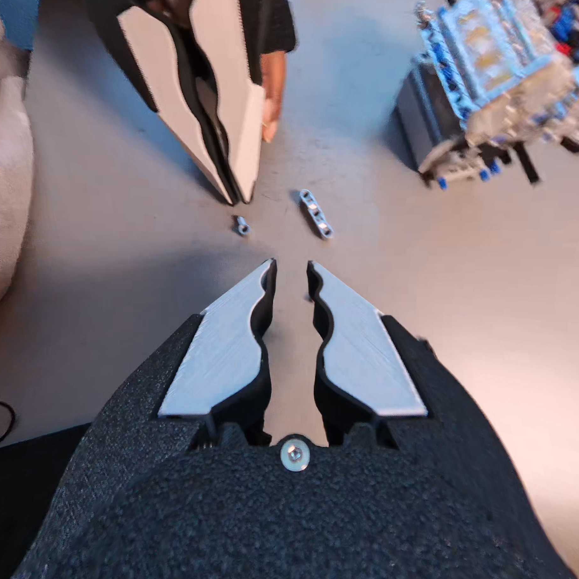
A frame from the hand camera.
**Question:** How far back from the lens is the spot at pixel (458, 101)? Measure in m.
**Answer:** 0.144 meters

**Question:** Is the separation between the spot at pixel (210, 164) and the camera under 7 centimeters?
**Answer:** Nope

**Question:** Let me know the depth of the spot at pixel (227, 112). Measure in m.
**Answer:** 0.143 meters

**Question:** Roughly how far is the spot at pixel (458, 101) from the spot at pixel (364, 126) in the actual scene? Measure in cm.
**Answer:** 7.1 centimeters

